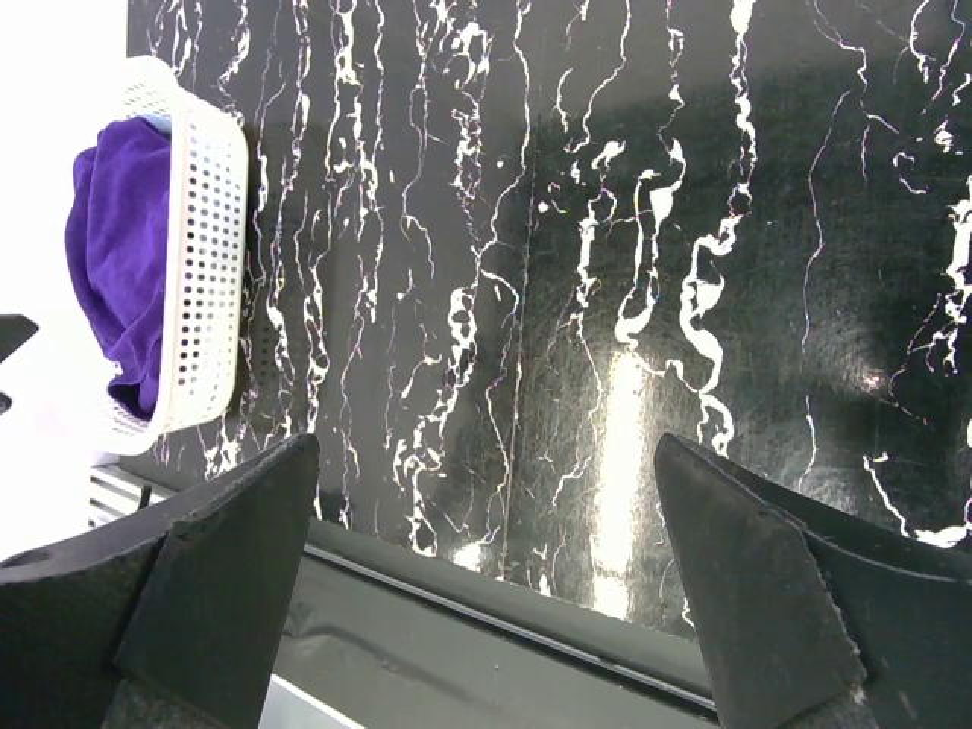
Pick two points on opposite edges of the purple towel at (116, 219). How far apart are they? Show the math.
Physical span ~ 26.2 cm
Opposite edges: (109, 394), (121, 122)
Span in pixels = sqrt((121 - 109)**2 + (394 - 122)**2) = 272 px
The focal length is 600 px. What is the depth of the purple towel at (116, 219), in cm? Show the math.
Depth = focal length * physical span / span in pixels = 600 * 26.2 / 272 = 57.8 cm
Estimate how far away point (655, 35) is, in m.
0.349
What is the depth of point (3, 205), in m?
0.669
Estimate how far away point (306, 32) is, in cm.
52.6
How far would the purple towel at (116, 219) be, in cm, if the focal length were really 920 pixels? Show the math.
Depth = focal length * physical span / span in pixels = 920 * 26.2 / 272 = 88.6 cm
